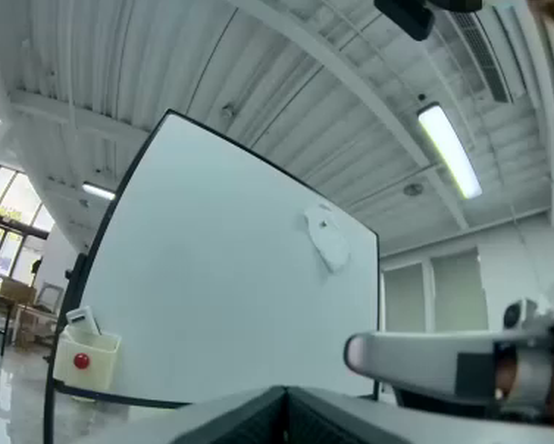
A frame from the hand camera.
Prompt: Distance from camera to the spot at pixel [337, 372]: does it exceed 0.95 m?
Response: No.

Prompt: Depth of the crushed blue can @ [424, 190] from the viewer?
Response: This image doesn't seem to have a crushed blue can in it.

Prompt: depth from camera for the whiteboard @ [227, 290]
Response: Its depth is about 0.56 m.

